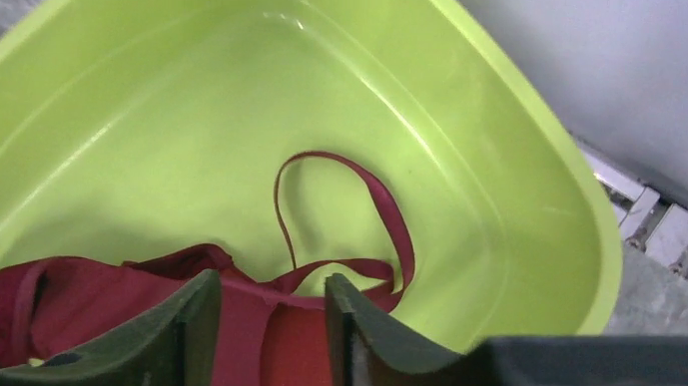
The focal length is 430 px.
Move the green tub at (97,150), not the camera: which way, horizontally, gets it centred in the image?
Right.

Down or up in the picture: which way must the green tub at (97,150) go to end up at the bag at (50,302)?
Down.

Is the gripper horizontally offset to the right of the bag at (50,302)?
Yes.

